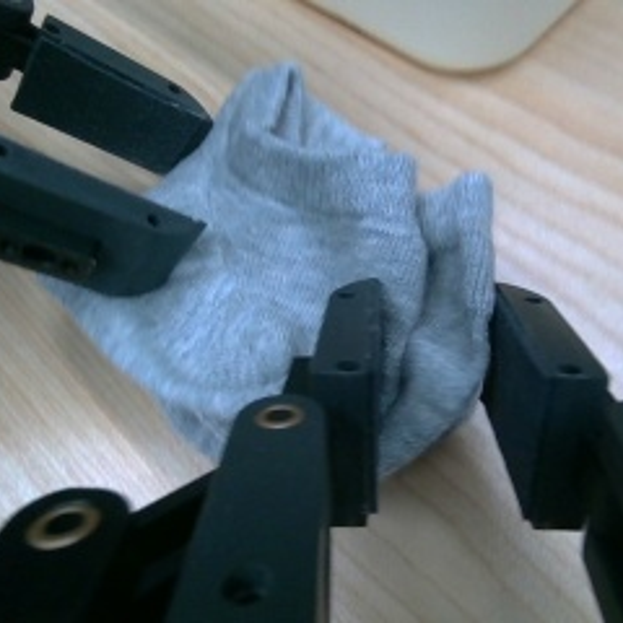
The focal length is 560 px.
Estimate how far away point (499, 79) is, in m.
0.169
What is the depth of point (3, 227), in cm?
8.9
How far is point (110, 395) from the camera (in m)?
0.130
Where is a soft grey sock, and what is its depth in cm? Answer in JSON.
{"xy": [299, 188], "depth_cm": 12.7}
